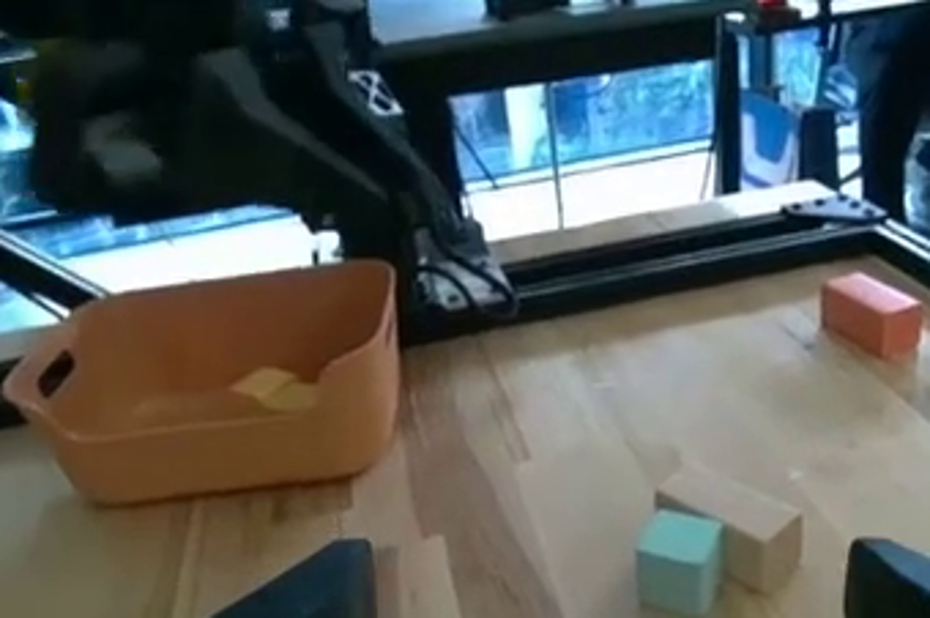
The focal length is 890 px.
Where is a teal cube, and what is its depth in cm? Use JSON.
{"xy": [679, 540], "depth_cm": 37.2}
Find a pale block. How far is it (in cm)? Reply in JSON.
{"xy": [767, 526], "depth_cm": 37.3}
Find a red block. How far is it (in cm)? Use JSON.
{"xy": [868, 310], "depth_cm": 54.0}
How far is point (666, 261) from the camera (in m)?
0.669
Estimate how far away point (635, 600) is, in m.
0.388
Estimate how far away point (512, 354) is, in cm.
60.4
